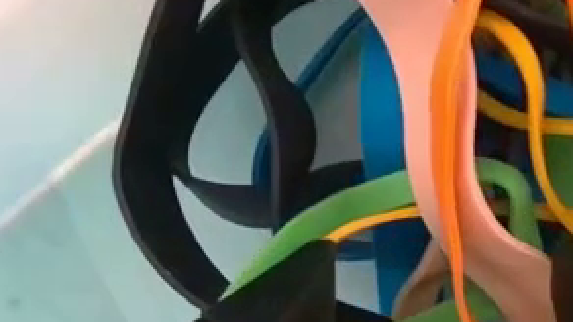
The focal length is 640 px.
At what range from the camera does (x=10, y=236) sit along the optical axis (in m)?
0.178

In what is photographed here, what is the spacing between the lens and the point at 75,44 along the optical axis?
170 millimetres

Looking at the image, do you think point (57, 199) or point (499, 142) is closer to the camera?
point (499, 142)

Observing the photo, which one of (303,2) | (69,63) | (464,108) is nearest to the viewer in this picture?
(464,108)

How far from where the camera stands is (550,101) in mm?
103

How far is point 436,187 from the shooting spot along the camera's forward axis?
9.9 cm

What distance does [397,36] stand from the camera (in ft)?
0.329

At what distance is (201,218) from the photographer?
161 mm

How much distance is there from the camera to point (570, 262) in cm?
9.3

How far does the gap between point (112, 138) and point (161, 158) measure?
3.6cm

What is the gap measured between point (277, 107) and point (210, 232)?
43mm

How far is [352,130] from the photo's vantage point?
0.148 metres

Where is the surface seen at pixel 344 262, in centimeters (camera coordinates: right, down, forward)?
(1.3, 2.3, 14.3)

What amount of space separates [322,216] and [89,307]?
0.283 feet

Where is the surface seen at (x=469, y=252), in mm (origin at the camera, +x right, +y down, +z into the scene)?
(30, 15, 103)

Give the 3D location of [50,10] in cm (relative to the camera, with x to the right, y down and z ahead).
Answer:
(-5.9, -3.8, 17.1)

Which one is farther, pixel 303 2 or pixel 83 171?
pixel 83 171

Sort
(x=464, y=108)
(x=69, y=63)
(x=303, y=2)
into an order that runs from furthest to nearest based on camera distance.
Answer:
(x=69, y=63) → (x=303, y=2) → (x=464, y=108)

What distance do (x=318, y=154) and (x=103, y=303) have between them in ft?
0.227

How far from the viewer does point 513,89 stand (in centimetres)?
10.6

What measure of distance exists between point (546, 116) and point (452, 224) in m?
0.026

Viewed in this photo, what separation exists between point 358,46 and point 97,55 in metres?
0.067

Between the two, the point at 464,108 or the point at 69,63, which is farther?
the point at 69,63
